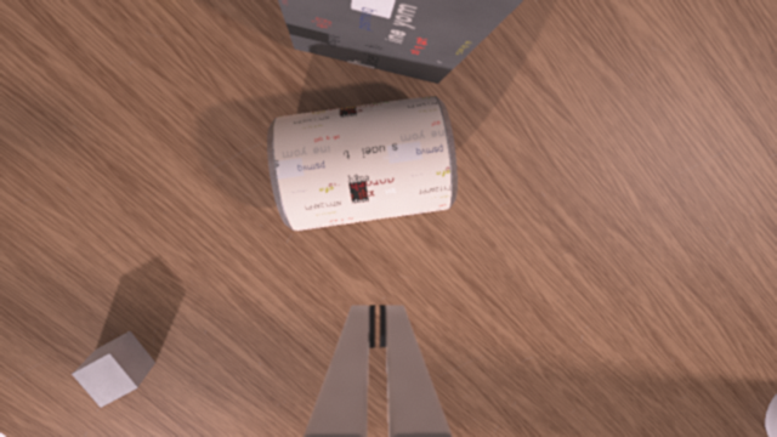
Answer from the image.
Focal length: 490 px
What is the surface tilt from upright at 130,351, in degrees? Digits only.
0
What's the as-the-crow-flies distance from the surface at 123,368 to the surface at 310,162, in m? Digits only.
0.218
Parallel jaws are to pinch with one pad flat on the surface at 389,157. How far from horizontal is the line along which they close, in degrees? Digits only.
78
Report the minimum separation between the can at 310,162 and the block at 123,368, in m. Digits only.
0.166
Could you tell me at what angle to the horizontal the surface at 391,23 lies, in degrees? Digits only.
78
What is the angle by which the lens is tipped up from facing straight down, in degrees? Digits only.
16
